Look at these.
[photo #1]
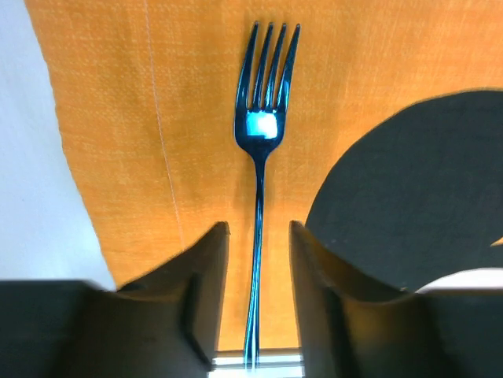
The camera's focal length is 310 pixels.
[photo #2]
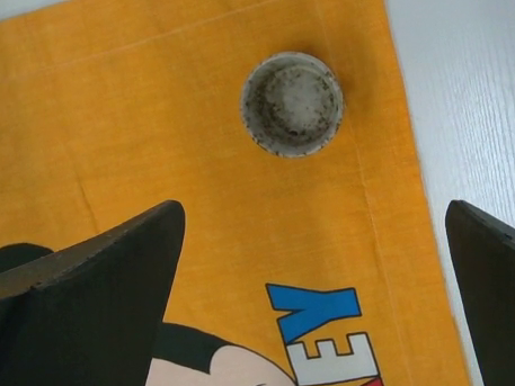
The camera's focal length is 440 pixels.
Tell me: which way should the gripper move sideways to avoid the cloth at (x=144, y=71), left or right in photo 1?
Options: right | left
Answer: right
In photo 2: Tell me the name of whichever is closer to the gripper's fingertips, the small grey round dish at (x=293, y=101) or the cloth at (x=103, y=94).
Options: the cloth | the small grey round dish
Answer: the small grey round dish
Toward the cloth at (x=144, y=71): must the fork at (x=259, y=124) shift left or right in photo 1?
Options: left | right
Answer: left
